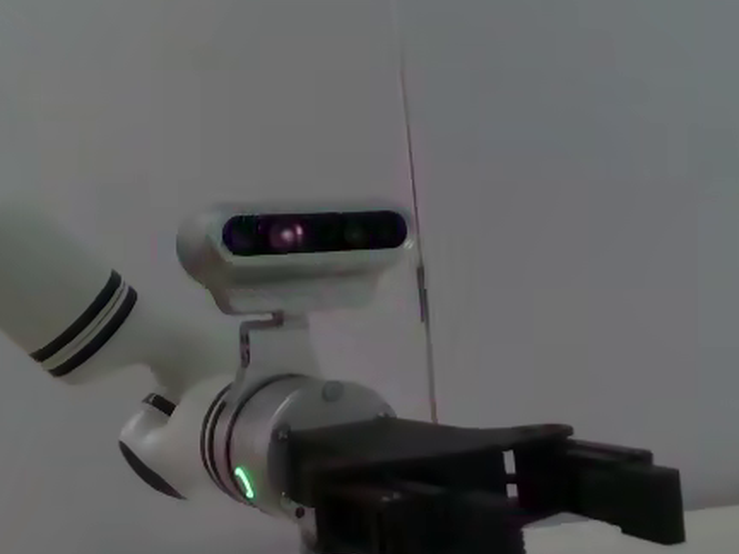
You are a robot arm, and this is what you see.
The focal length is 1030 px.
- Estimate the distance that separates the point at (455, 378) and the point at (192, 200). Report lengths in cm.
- Approximately 21.4 centimeters.
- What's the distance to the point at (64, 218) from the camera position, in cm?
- Approximately 66.2 centimeters.
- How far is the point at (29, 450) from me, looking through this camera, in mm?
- Approximately 685 millimeters.
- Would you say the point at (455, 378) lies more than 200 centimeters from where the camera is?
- No.
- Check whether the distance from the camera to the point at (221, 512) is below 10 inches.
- No.
